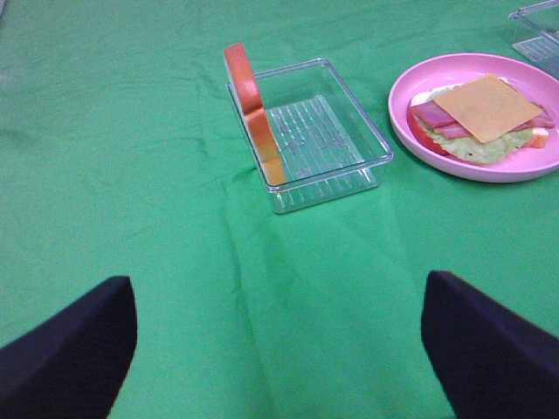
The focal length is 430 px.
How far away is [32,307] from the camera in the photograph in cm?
39.9

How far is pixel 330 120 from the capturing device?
0.540m

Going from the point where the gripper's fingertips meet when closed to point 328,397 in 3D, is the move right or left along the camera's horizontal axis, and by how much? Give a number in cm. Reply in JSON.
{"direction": "right", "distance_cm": 3.9}

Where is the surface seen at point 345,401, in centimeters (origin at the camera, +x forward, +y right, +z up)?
(33.0, 5.1, -16.0)

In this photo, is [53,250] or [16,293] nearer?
[16,293]

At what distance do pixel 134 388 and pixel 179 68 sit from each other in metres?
0.451

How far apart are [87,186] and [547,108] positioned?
1.789ft

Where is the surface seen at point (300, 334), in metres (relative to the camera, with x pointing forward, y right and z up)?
(0.365, 0.019, -0.122)

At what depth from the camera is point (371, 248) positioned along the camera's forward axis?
416mm

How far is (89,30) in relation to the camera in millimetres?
738

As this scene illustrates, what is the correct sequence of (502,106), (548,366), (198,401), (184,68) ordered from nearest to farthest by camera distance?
(548,366) < (198,401) < (502,106) < (184,68)

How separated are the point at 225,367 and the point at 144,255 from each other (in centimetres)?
14.2

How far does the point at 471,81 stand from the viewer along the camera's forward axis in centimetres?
51.9

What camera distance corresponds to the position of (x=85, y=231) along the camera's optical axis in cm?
45.3

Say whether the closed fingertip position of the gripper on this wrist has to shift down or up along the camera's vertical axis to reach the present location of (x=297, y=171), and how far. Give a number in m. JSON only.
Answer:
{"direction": "up", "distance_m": 0.053}

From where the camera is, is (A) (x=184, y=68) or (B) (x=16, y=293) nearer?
(B) (x=16, y=293)

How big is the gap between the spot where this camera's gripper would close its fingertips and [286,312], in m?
0.269

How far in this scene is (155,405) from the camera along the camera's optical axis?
1.105ft

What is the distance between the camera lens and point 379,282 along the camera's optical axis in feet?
1.285

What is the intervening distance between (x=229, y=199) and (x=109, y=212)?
5.11 inches

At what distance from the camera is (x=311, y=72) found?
0.549 m

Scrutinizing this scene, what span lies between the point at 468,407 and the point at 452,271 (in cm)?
31.9

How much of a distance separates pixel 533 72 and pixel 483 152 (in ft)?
0.529

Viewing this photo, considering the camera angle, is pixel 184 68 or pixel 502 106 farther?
pixel 184 68

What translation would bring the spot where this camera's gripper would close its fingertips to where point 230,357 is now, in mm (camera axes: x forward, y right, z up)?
(236, -39, -106)

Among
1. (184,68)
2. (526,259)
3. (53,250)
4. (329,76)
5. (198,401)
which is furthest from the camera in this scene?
(184,68)

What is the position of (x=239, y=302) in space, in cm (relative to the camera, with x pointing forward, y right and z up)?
(38.8, -3.4, -10.1)
